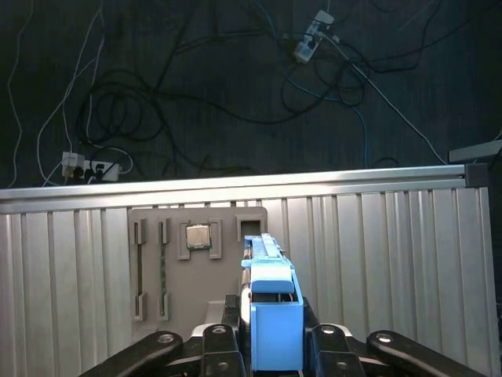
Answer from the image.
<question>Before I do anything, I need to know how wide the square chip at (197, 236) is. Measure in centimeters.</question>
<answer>3.4 cm</answer>
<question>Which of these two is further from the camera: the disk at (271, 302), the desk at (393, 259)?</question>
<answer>Farther: the desk</answer>
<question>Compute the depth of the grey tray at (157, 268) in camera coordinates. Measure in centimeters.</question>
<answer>Around 46.5 cm.</answer>
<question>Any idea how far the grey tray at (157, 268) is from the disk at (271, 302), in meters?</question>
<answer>Approximately 0.378 m.</answer>
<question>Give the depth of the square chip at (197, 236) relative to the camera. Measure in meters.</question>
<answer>That's 0.460 m.</answer>
